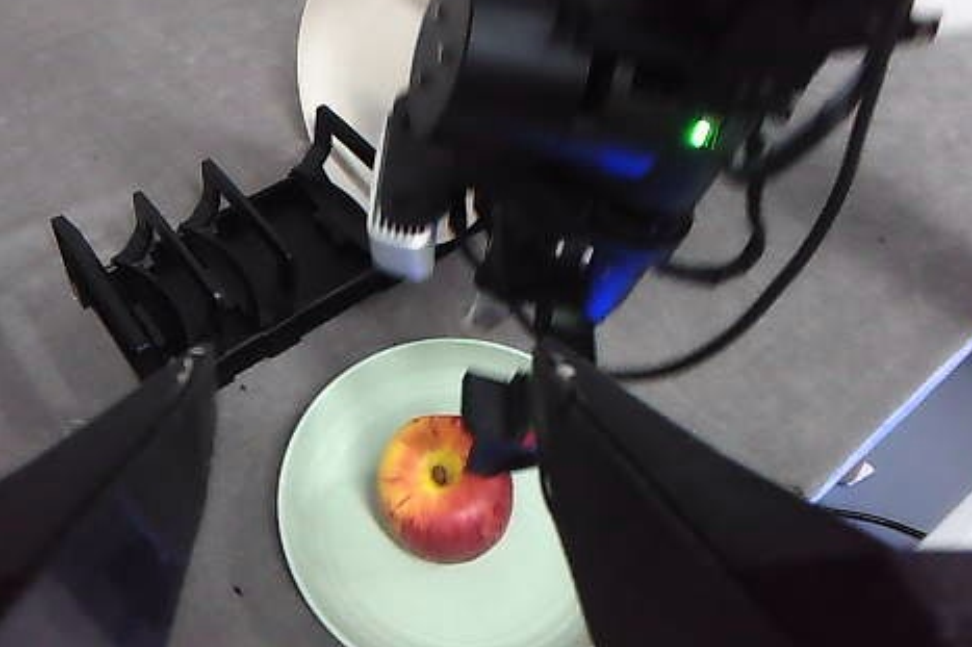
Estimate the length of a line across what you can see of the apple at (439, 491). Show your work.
Actual size ≈ 7.2 cm
Opposite edges: (393, 437), (487, 548)
Size in the image = sqrt((487 - 393)^2 + (548 - 437)^2) = 145 px
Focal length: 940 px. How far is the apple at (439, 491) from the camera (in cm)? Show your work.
Distance = focal length * actual size / size in the image = 940 * 7.2 / 145 = 46.7 cm
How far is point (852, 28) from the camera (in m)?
0.294
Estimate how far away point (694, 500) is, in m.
0.086
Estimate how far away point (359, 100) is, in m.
0.662
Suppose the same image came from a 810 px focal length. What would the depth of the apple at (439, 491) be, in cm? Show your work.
Distance = focal length * actual size / size in the image = 810 * 7.2 / 145 = 40.2 cm
